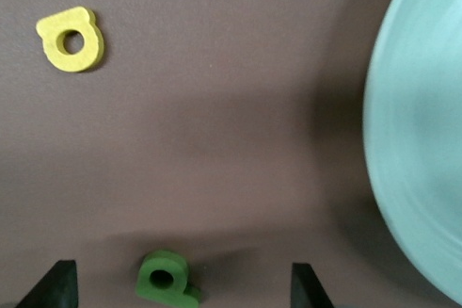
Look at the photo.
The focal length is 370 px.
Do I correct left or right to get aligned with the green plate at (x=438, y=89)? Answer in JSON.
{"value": "right"}
